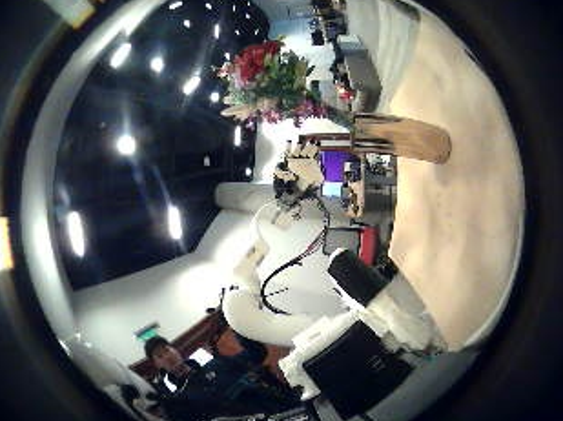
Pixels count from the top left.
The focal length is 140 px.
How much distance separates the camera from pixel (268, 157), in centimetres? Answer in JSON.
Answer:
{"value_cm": 440.0}
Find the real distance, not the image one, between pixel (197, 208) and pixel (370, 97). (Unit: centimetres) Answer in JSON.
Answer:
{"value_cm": 467.9}
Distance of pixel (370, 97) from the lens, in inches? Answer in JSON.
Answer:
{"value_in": 74.3}
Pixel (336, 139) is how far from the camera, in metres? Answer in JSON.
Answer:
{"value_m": 3.837}
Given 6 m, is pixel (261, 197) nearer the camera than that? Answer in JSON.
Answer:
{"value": true}
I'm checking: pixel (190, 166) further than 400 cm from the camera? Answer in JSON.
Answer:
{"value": false}
